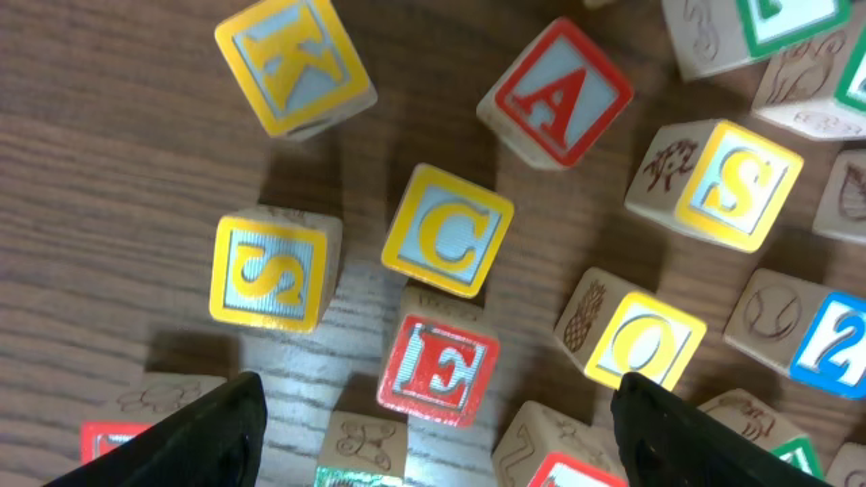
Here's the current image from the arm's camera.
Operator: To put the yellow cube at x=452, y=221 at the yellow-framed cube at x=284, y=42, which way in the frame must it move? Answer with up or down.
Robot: Up
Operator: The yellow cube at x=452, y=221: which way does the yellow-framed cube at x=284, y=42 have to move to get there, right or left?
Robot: Right
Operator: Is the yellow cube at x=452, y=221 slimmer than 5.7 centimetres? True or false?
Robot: True
